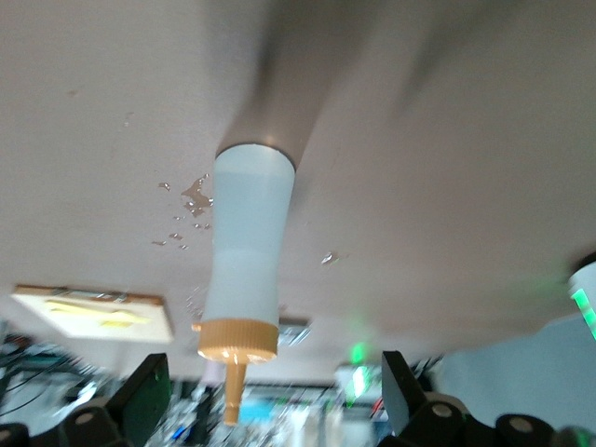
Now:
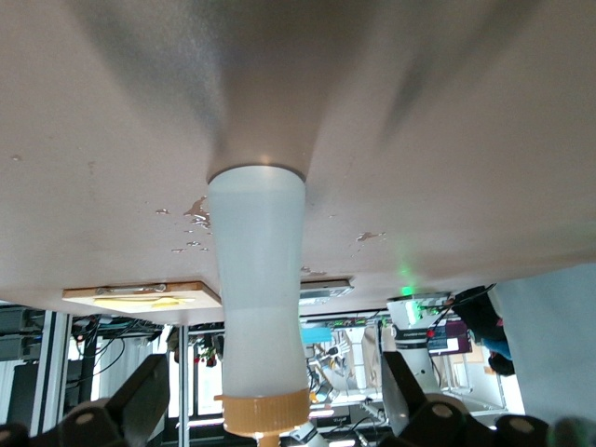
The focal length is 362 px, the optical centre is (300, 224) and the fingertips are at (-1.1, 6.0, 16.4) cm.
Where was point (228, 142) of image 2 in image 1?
[245, 116]
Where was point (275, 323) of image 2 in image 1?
[258, 265]
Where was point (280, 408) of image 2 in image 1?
[252, 334]
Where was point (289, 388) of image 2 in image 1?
[263, 318]
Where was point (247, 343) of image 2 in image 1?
[233, 276]
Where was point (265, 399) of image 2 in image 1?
[242, 320]
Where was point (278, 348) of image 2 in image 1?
[259, 286]
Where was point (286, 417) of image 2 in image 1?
[256, 342]
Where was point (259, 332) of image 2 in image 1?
[245, 269]
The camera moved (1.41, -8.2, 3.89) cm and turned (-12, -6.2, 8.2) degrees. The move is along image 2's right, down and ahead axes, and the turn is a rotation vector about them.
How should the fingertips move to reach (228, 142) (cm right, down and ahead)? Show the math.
Same point in image 1: (245, 116)
Lens distortion: small
Without the rotation = (245, 116) rotated by (12, 6.2, -8.2) degrees = (260, 36)
Disparity in y = 36 - 142 = -106 px
Pixels from centre = 36 - 224 = -188 px
Depth = (focal length * move down - pixels from centre * move ahead) / disparity = (362 * (-8.2) - (-188) * 3.89) / (-106) = (-2968.4 - (-731.32)) / (-106) = -2237.08 / (-106) = 21.1 cm
Right of the camera = (x - centre x) * depth / focal length = (228 - 300) * 21.1 / 362 = -4.2 cm
Down from the camera = (y - centre y) * depth / focal length = (142 - 224) * 21.1 / 362 = -4.8 cm
Offset = (right, down, depth) - fingertips = (-4.2, -4.8, 21.1) - (-1.1, 6.0, 16.4) = (-3.1, -10.8, 4.7) cm
If I closed now, would that point be between the fingertips? no
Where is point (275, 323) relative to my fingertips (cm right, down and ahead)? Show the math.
Same point in image 1: (258, 265)
Lens distortion: small
Without the rotation = (258, 265) rotated by (12, 6.2, -8.2) degrees = (298, 192)
Disparity in y = 192 - 323 = -131 px
Pixels from centre = 192 - 224 = -32 px
Depth = (focal length * move down - pixels from centre * move ahead) / disparity = (362 * (-8.2) - (-32) * 3.89) / (-131) = (-2968.4 - (-124.48)) / (-131) = -2843.92 / (-131) = 21.7 cm
Right of the camera = (x - centre x) * depth / focal length = (275 - 300) * 21.7 / 362 = -1.5 cm
Down from the camera = (y - centre y) * depth / focal length = (323 - 224) * 21.7 / 362 = 5.9 cm
Offset = (right, down, depth) - fingertips = (-1.5, 5.9, 21.7) - (-1.1, 6.0, 16.4) = (-0.4, -0.1, 5.3) cm
If I closed now, would that point be between the fingertips? no
